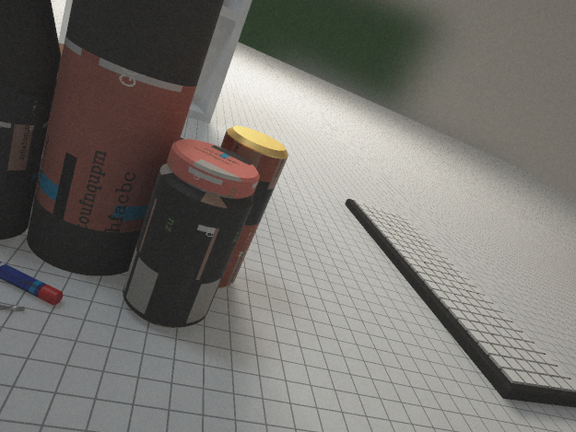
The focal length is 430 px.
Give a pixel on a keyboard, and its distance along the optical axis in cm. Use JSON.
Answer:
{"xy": [470, 315], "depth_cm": 51.0}

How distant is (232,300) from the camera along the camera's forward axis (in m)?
0.369

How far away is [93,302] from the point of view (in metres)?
0.299

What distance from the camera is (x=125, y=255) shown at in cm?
33.4

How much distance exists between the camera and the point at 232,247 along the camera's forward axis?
0.298m

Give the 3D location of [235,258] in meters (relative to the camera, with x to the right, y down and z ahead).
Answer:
(-0.045, 0.036, 0.363)

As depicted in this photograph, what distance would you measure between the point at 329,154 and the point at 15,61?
3.017ft

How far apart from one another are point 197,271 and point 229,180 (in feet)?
0.218

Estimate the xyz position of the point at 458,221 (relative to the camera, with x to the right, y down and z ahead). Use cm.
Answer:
(41.9, 1.4, 105.4)

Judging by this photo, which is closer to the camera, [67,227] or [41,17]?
[41,17]

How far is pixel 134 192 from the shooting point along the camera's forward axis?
30.7 cm

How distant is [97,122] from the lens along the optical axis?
27.7 centimetres

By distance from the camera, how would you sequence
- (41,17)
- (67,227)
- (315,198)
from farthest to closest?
1. (315,198)
2. (67,227)
3. (41,17)

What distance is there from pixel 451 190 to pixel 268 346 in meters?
1.279

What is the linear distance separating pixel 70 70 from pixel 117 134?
0.047m

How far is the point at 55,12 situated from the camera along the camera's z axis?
1370mm

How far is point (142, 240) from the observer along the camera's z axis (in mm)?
289

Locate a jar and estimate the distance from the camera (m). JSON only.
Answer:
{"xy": [189, 233], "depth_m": 0.271}

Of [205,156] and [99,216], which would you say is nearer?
[205,156]
